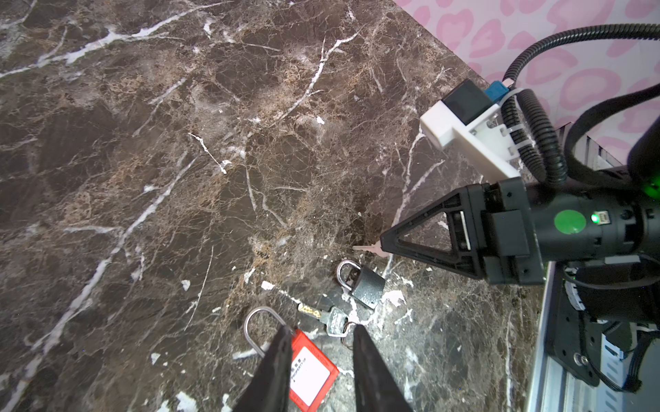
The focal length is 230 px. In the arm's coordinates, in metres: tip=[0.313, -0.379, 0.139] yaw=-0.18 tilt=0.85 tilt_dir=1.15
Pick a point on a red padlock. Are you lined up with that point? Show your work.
Red padlock: at (310, 371)
Where the gripper would land if lowered straight down: (282, 316)
Offset right in the image ≈ 0.023 m
Offset up in the image ≈ -0.036 m
Image right, in the arm's axes = (cos(yaw), sin(yaw)) = (cos(-0.18), sin(-0.18)) = (0.984, -0.179)
Image up, in the arm's axes = (-sin(yaw), cos(yaw)) = (0.179, 0.984)
Move = offset right · image right + offset up · image up = 0.023 · (0.984, -0.179) + (-0.036) · (0.179, 0.984) = (0.016, -0.040) m
Target = tip + move = (0.313, -0.379) + (0.016, -0.040) = (0.329, -0.419) m
Length of the move = √(0.016² + (-0.040)²) = 0.043 m
Lined up (within 0.02 m)? 0.043 ≥ 0.02, so no
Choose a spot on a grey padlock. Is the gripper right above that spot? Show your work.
Grey padlock: at (363, 282)
Where the gripper would land if lowered straight down: (282, 316)
Offset right in the image ≈ 0.077 m
Offset up in the image ≈ 0.028 m
Image right, in the arm's axes = (cos(yaw), sin(yaw)) = (cos(-0.18), sin(-0.18)) = (0.984, -0.179)
Image up, in the arm's axes = (-sin(yaw), cos(yaw)) = (0.179, 0.984)
Move = offset right · image right + offset up · image up = 0.077 · (0.984, -0.179) + 0.028 · (0.179, 0.984) = (0.081, 0.014) m
Target = tip + move = (0.313, -0.379) + (0.081, 0.014) = (0.394, -0.365) m
Length of the move = √(0.081² + 0.014²) = 0.082 m
Lined up (within 0.02 m)? 0.082 ≥ 0.02, so no
